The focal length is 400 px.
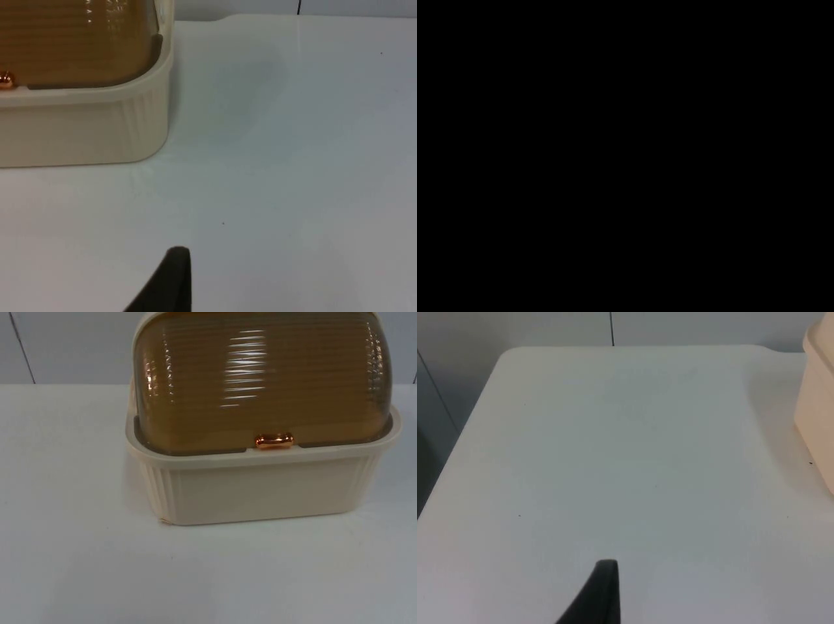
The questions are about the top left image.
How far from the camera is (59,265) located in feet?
1.368

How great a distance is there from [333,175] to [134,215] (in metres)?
0.244

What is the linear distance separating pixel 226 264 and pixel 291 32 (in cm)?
44.8

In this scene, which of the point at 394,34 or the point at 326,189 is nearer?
the point at 326,189

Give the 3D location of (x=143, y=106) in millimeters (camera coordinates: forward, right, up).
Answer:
(426, -69, 66)

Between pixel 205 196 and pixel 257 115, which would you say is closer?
pixel 205 196

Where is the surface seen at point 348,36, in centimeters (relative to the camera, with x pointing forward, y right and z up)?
(67.2, 23.6, 22.0)

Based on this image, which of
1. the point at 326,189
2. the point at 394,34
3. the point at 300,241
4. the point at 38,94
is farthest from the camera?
the point at 394,34

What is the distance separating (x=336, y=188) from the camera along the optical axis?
473 mm

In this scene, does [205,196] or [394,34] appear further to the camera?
[394,34]

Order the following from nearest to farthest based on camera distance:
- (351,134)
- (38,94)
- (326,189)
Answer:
(38,94)
(326,189)
(351,134)

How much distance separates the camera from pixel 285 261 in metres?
0.415

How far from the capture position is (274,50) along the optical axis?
2.143 ft

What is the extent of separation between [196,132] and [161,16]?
15.4cm

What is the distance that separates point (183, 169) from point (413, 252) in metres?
0.271

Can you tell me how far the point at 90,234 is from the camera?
440 millimetres

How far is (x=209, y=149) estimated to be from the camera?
20.34 inches

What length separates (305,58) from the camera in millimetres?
638

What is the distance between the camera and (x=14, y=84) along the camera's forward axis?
391 millimetres

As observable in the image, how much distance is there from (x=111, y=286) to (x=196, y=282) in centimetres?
8.5

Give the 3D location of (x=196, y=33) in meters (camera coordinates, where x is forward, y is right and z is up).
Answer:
(0.690, -0.021, 0.232)

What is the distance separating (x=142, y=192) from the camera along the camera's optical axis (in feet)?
1.559

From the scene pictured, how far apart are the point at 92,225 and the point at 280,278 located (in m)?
0.213
